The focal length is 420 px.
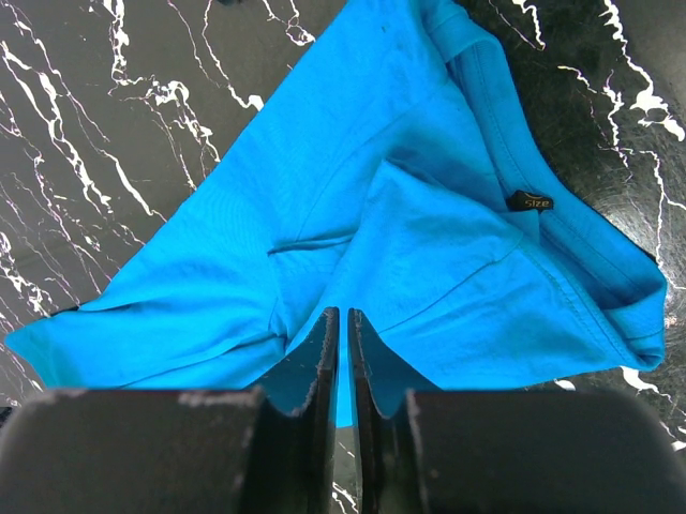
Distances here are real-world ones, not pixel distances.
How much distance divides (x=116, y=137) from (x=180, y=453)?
346mm

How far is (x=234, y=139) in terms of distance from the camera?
0.271 metres

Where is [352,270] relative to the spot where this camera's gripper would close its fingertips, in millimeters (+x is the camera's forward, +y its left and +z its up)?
(88, -4, 14)

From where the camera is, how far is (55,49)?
12.17 inches

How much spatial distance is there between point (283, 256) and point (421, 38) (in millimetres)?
150

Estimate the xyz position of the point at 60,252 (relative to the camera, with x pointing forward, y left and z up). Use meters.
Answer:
(0.412, 0.284, 0.009)

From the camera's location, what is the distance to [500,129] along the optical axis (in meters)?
0.196

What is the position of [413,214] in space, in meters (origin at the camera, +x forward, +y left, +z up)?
(0.214, -0.034, 0.024)

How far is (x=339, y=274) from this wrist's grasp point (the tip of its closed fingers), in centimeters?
9.5

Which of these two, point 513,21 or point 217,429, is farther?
point 513,21

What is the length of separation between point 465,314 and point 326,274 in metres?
0.089

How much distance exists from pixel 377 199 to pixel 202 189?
140 mm

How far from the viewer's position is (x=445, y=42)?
0.620 ft

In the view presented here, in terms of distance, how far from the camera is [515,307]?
21.7 cm

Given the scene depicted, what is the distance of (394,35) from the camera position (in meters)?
0.194

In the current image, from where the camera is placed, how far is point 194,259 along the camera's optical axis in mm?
318

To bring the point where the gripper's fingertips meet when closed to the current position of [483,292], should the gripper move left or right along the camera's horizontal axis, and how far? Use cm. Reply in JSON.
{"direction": "right", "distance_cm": 7.2}

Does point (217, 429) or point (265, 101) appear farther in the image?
point (265, 101)

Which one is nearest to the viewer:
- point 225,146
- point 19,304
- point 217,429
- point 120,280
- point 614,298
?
point 217,429

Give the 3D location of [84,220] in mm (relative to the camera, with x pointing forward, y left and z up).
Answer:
(374, 237, 37)

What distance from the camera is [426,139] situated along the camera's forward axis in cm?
21.0

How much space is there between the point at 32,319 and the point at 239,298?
0.347 meters

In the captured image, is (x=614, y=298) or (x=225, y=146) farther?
(x=225, y=146)

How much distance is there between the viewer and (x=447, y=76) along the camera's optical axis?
7.59 inches

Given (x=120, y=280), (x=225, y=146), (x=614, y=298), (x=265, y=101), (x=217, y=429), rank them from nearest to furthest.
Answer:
(x=217, y=429)
(x=614, y=298)
(x=265, y=101)
(x=225, y=146)
(x=120, y=280)

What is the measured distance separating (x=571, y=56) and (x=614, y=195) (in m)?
0.065

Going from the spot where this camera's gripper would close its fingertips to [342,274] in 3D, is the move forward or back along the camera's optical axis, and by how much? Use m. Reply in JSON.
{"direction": "forward", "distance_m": 0.092}
